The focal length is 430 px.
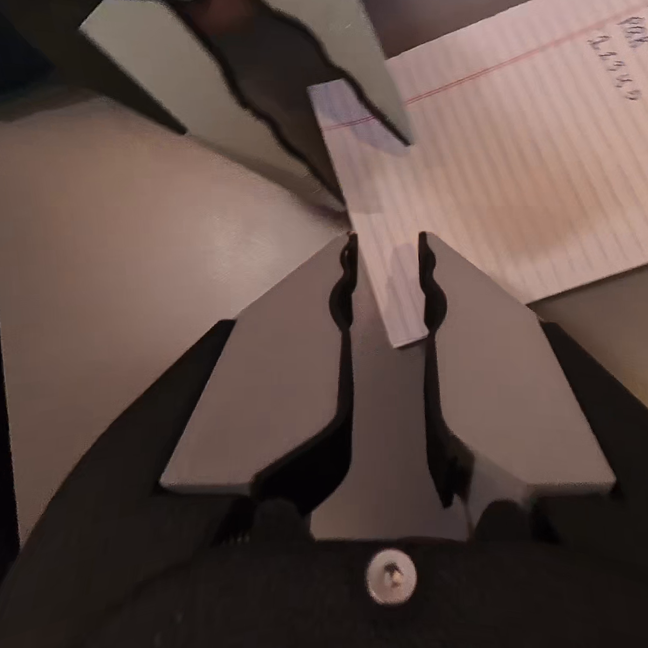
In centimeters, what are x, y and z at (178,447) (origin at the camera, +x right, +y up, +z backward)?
(-2.1, -1.9, -7.5)

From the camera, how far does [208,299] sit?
219mm

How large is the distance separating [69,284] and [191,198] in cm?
8.1

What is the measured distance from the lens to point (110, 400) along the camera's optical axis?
23.3cm

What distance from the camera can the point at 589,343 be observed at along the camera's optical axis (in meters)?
0.154

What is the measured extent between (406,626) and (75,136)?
0.294 meters

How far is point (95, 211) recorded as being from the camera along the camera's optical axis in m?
0.250

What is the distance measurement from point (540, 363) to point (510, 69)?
0.158 metres

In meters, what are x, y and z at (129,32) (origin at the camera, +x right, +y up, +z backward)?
(-0.060, 0.093, -0.139)

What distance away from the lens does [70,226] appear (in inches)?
10.04

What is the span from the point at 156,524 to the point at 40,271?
238mm

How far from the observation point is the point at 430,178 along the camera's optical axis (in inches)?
7.15

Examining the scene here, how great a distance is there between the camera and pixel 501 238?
0.168 m

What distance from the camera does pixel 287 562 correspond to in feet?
0.181

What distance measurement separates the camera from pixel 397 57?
7.56 inches

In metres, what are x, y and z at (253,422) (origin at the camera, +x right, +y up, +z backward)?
(-0.011, -0.016, -0.077)
